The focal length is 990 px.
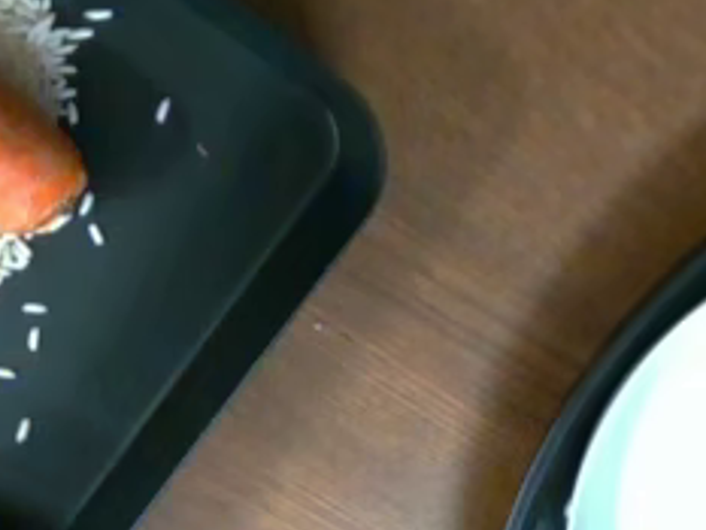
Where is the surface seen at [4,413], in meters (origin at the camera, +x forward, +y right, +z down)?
(0.301, -0.094, 0.041)

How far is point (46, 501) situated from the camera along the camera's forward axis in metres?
0.308

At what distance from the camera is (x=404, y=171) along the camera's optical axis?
0.292 metres

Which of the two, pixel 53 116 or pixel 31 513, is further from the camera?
pixel 31 513

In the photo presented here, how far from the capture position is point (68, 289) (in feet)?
0.963

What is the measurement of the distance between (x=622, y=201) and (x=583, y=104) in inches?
1.30

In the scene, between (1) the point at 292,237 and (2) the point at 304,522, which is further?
(2) the point at 304,522

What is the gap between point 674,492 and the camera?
1.033 ft

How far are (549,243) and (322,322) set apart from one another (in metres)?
0.072

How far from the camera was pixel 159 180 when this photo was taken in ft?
0.943

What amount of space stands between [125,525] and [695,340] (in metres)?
0.177

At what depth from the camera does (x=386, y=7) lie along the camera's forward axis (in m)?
0.281

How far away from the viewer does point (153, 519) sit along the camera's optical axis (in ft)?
1.028

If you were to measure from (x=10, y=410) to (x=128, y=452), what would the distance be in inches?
1.32

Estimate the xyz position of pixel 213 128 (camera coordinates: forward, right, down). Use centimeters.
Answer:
(28.4, -3.7, -3.8)

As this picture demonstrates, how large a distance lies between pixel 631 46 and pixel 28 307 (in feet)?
0.612

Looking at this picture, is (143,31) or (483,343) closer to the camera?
(143,31)

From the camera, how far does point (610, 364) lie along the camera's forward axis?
11.63 inches

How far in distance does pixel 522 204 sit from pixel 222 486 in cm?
12.4

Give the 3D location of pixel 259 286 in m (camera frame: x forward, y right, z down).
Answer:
(0.294, -0.025, 0.006)

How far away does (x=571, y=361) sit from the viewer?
30.8 centimetres
